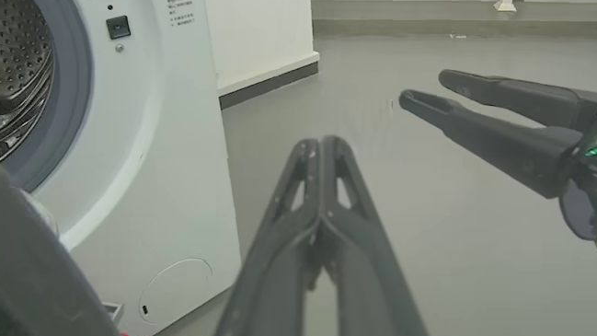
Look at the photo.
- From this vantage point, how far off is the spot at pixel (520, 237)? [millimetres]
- It's about 844 millimetres away.
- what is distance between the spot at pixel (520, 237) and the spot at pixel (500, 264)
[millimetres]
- They're about 84 millimetres apart.
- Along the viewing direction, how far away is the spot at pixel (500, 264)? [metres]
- The camera is 0.800 metres from the spot at pixel (500, 264).
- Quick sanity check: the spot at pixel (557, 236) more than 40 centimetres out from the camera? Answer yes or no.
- yes
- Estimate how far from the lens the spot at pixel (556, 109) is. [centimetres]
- Its depth is about 22.9 centimetres.
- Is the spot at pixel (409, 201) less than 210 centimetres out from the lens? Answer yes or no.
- yes
